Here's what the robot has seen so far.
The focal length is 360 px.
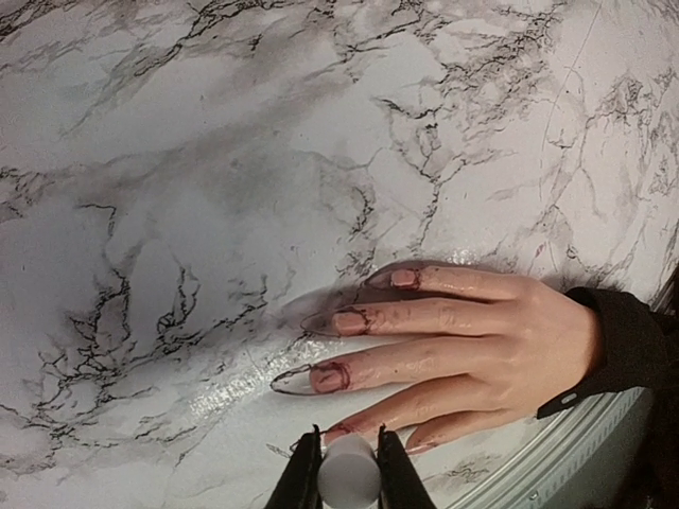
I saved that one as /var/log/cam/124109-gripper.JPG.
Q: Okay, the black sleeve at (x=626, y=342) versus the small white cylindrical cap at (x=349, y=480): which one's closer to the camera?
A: the small white cylindrical cap
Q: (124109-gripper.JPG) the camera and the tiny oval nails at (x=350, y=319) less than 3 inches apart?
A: no
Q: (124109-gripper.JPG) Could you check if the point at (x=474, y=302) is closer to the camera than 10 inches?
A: yes
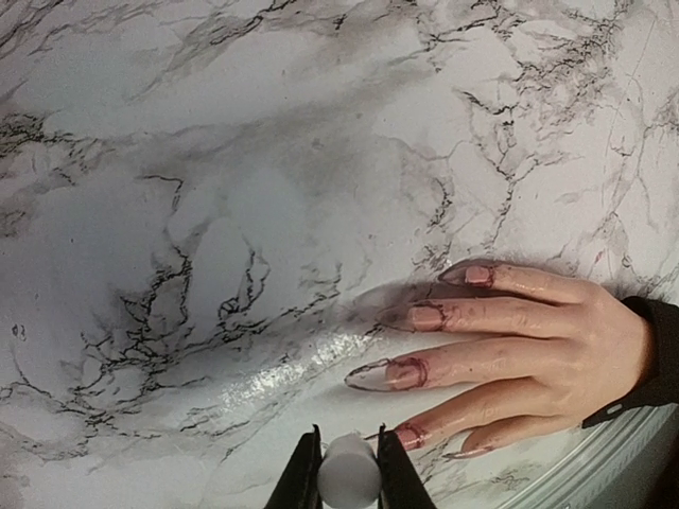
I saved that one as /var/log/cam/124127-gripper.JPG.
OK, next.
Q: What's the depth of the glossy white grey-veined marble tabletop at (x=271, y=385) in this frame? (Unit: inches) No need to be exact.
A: 5 inches
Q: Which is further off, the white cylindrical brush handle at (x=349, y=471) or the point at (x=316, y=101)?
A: the point at (x=316, y=101)
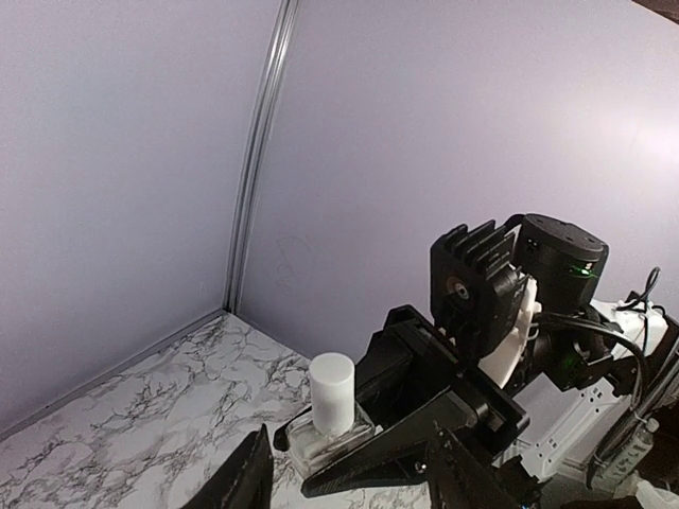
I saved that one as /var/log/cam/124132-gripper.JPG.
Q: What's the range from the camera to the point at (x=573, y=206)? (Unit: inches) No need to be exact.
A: 21 inches
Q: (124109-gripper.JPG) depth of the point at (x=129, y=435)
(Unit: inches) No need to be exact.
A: 5 inches
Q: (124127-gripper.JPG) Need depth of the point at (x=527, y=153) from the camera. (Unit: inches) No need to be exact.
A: 6 inches
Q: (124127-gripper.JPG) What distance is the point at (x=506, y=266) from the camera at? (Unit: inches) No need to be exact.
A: 6 inches
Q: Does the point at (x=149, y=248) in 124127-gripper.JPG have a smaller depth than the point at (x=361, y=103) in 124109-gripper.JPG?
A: yes
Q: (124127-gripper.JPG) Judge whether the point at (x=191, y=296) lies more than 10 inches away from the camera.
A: no
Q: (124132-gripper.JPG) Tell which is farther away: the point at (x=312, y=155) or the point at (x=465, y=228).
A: the point at (x=312, y=155)
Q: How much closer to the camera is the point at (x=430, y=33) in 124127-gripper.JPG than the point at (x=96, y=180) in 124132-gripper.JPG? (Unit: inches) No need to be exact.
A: 13 inches
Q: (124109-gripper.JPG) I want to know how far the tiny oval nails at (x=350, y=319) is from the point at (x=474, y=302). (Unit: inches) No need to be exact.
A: 2 inches
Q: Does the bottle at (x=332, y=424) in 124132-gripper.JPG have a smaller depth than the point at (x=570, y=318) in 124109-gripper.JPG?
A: yes
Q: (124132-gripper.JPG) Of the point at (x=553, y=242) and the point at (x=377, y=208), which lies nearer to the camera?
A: the point at (x=553, y=242)
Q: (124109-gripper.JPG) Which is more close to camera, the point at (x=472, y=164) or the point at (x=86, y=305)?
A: the point at (x=86, y=305)
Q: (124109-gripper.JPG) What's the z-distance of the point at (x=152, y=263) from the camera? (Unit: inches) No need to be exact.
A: 5 inches
